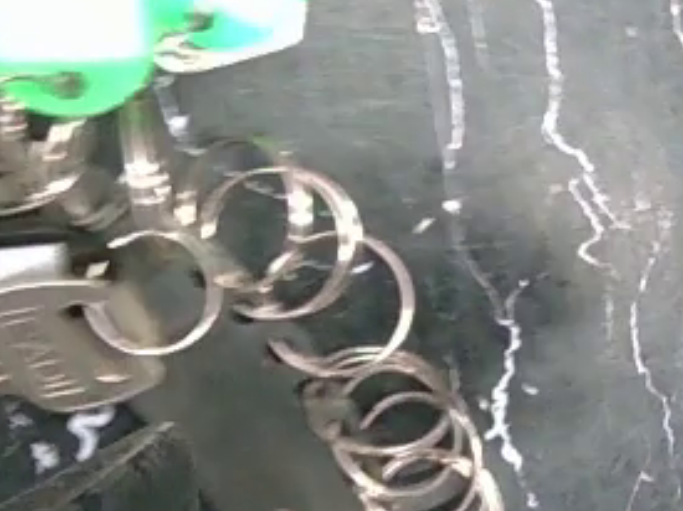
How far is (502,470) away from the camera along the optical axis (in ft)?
0.615

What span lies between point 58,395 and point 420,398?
0.057 meters

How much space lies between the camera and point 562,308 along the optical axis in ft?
0.595

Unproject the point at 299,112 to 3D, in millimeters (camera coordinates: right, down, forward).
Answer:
(-6, -21, 167)

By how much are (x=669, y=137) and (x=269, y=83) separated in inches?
2.62

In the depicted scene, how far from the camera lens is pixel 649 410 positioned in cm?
18.9

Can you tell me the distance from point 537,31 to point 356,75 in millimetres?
30

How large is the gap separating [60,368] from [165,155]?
35 mm

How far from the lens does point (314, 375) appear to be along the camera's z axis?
0.581 feet

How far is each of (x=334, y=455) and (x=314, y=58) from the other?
0.213 ft

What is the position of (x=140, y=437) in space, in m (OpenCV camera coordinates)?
(-0.025, 0.023, 0.141)

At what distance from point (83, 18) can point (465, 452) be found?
0.094 m

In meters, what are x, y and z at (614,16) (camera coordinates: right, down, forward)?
(0.044, -0.038, 0.170)

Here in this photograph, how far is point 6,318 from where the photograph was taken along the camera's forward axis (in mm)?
155

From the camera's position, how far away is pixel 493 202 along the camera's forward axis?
0.175m

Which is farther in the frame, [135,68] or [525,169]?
[525,169]

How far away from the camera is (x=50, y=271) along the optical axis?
15.1 centimetres

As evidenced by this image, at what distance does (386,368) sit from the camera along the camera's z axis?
179mm

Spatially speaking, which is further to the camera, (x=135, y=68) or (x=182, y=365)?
(x=182, y=365)

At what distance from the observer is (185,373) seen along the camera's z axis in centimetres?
17.2
